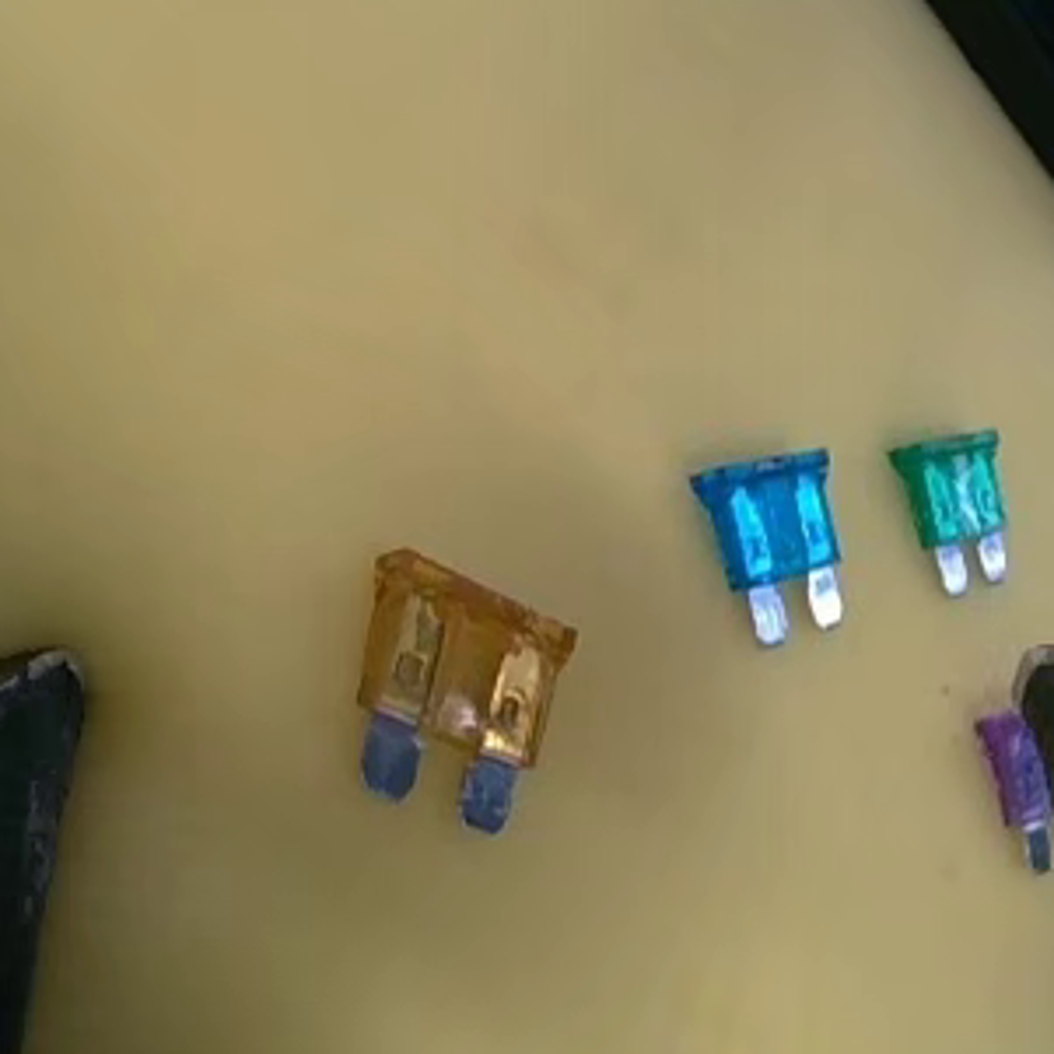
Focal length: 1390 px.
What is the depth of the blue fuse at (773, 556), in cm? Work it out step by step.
True span ≈ 1.7 cm
Edges: (759, 464), (787, 637)
Span in pixels = √((787 − 759)² + (637 − 464)²) = 175 px
Depth = focal length × true span ÷ span in pixels = 1390 × 1.7 ÷ 175 = 13.5 cm
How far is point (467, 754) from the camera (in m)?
0.109
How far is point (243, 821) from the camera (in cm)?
9.8
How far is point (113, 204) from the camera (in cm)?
10.3
